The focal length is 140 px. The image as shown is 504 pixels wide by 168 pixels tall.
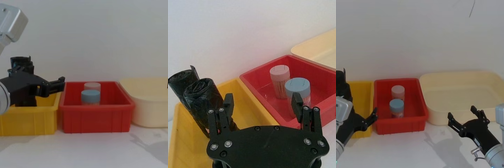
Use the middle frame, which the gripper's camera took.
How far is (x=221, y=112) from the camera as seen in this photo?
145 mm

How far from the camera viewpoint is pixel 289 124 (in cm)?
21.3

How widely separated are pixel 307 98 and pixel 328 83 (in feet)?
0.299

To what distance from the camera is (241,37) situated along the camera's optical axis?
432mm

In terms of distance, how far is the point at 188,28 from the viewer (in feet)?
1.234

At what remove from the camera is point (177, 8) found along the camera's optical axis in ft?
1.156

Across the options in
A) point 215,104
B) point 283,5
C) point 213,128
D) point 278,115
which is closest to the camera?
point 213,128

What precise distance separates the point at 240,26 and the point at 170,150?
0.353 meters

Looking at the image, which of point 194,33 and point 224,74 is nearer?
point 194,33

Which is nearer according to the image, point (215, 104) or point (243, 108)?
point (215, 104)

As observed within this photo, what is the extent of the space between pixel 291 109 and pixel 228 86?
0.187m

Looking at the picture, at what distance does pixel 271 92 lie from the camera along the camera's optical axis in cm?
40.8

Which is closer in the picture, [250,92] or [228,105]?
[228,105]

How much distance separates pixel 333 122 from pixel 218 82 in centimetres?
34.7

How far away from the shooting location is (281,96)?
0.367m

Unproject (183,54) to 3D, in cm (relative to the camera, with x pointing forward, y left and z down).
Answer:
(39.6, 18.9, -8.2)

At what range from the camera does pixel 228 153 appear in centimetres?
9.4

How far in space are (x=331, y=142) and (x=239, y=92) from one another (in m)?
0.262

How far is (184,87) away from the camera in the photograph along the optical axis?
0.816 feet

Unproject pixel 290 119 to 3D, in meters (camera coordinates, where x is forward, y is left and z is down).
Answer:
(0.305, -0.088, 0.080)

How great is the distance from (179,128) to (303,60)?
34.4 cm

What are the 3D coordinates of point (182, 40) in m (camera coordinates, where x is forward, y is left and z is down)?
(0.382, 0.185, -0.118)

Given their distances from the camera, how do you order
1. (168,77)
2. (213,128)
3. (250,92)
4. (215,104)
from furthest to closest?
1. (168,77)
2. (250,92)
3. (215,104)
4. (213,128)
